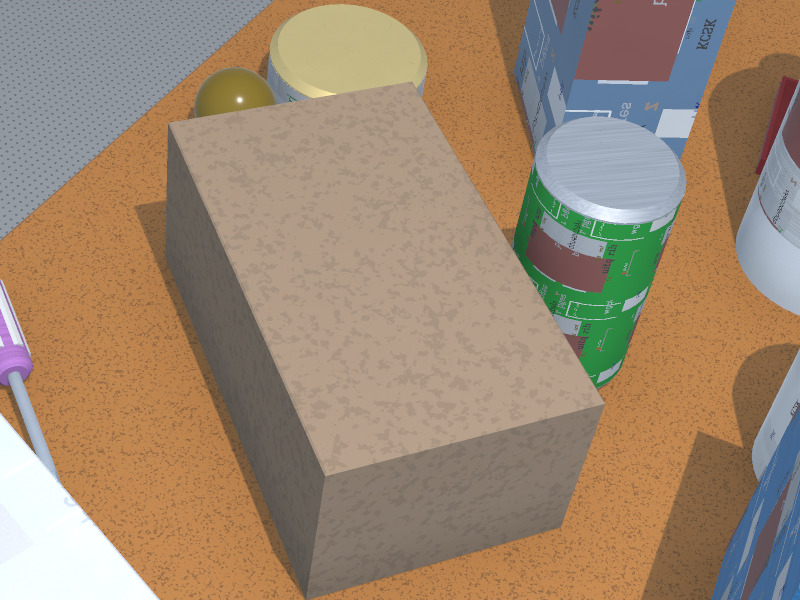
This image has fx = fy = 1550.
The can located at (342, 53) or the box located at (372, 335), farther from camera?
Options: the box | the can
Answer: the can
Pixel (741, 75) or pixel (62, 223), farther from camera?
Options: pixel (741, 75) | pixel (62, 223)
Answer: pixel (741, 75)
Pixel (393, 453) or pixel (613, 464), farther from camera?
Options: pixel (613, 464) | pixel (393, 453)
Answer: pixel (613, 464)
